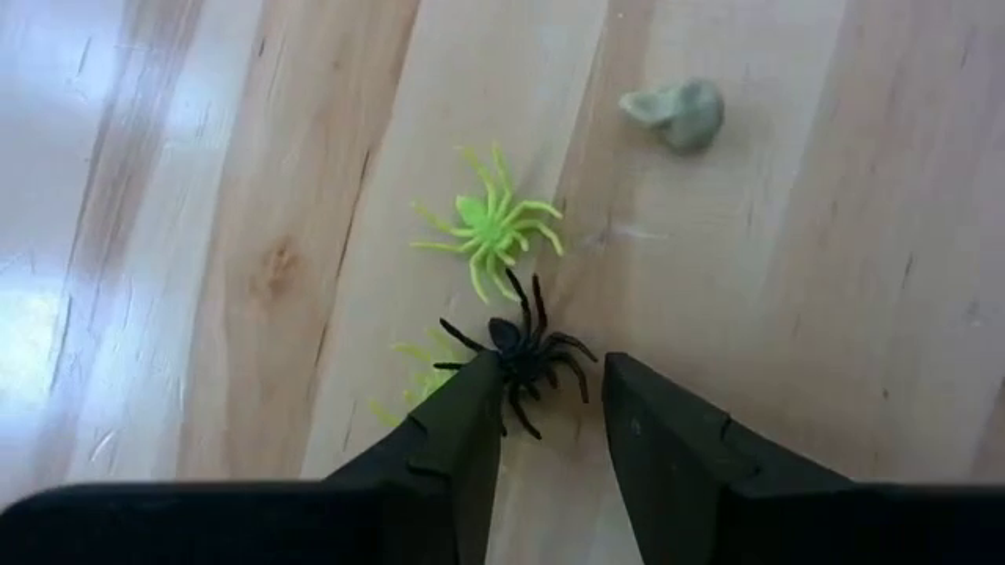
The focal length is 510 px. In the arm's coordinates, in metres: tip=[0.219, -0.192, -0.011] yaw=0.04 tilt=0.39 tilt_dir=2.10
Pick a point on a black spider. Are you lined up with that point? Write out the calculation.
Black spider: pixel (528, 353)
Going straight down, the gripper lands at: (554, 375)
Error right in the image ≈ -0.006 m
Error up in the image ≈ 0.004 m
Image right, in the arm's axes = (cos(yaw), sin(yaw)) = (cos(0.04), sin(0.04)) = (0.999, 0.040)
Image up, in the arm's axes = (-sin(yaw), cos(yaw)) = (-0.040, 0.999)
Move = error right * image right + error up * image up = -0.006 * (0.999, 0.040) + 0.004 * (-0.040, 0.999) = (-0.006, 0.004) m
Goal = tip + move = (0.219, -0.192) + (-0.006, 0.004) = (0.213, -0.188) m
Length of the move = sqrt((-0.006)^2 + 0.004^2) = 0.007 m
Lined up (within 0.02 m)? 0.007 < 0.02, so yes
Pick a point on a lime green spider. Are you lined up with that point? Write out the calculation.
Lime green spider: pixel (495, 236)
Going straight down, the gripper lands at: (554, 375)
Error right in the image ≈ -0.013 m
Error up in the image ≈ 0.031 m
Image right, in the arm's axes = (cos(yaw), sin(yaw)) = (cos(0.04), sin(0.04)) = (0.999, 0.040)
Image up, in the arm's axes = (-sin(yaw), cos(yaw)) = (-0.040, 0.999)
Move = error right * image right + error up * image up = -0.013 * (0.999, 0.040) + 0.031 * (-0.040, 0.999) = (-0.014, 0.030) m
Goal = tip + move = (0.219, -0.192) + (-0.014, 0.030) = (0.205, -0.162) m
Length of the move = sqrt((-0.014)^2 + 0.030^2) = 0.033 m
Lined up (within 0.02 m)? 0.033 >= 0.02, so no
